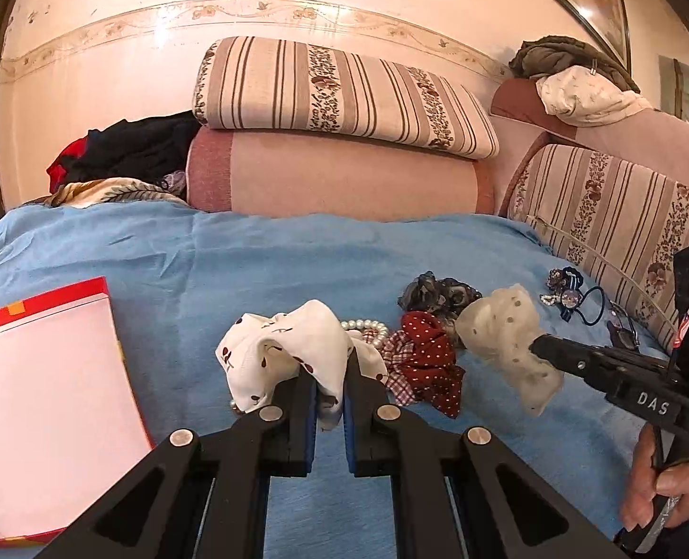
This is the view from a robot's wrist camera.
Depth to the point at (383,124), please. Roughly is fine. roughly 54cm
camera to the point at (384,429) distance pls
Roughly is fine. roughly 7cm
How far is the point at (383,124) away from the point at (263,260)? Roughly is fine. roughly 39cm
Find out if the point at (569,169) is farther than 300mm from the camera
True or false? true
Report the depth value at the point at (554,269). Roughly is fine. roughly 50cm
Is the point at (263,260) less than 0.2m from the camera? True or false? false
